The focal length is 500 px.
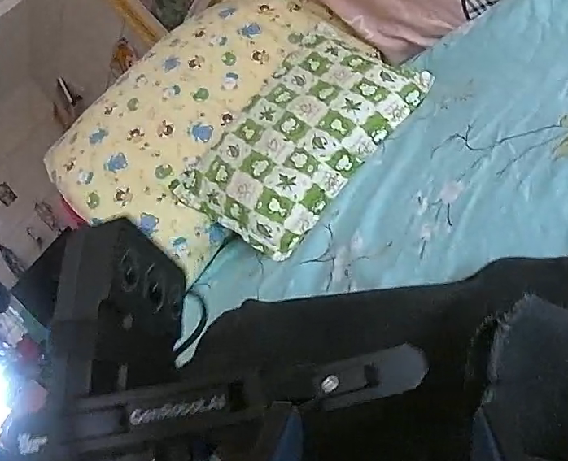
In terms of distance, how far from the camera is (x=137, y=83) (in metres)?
0.798

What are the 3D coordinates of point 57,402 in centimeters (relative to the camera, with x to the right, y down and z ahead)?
(-8.0, 5.5, 15.3)

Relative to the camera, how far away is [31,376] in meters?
2.560

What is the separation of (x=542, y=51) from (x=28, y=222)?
2.924 meters

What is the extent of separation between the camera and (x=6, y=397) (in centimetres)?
261.9

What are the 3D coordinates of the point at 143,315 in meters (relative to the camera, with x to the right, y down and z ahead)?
(-0.057, 0.032, 0.196)

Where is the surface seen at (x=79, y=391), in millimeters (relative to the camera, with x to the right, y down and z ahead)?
(-72, 52, 155)

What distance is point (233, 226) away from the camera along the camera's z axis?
67.6 cm

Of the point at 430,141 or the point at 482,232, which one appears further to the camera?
the point at 430,141

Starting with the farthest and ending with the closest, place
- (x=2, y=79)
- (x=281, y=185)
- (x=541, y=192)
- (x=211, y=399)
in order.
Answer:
(x=2, y=79), (x=281, y=185), (x=541, y=192), (x=211, y=399)

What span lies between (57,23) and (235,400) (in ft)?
7.867

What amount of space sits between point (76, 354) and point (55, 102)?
118.70 inches

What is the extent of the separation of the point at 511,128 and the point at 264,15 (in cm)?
53.8

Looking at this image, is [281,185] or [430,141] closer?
[430,141]

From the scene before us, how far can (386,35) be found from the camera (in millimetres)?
736

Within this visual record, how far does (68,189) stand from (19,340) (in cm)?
244.1

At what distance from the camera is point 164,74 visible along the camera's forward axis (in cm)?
78.6

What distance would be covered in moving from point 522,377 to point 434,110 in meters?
0.512

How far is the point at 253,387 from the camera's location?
136 millimetres

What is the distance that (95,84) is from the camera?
7.300 feet

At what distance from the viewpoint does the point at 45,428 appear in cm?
14.8

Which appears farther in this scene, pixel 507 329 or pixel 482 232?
pixel 482 232

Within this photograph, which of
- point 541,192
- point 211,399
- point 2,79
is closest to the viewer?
point 211,399
